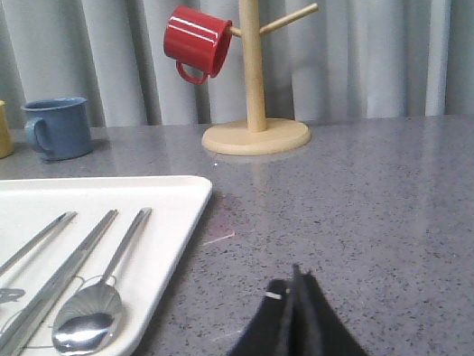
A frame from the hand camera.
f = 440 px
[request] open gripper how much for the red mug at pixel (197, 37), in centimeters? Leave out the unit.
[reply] 7.7
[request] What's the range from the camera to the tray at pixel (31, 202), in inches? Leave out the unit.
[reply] 17.1
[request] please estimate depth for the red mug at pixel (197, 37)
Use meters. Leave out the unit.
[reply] 0.535
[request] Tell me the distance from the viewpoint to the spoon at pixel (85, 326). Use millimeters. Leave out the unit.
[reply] 249
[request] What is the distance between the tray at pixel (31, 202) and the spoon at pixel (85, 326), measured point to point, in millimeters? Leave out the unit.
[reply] 238
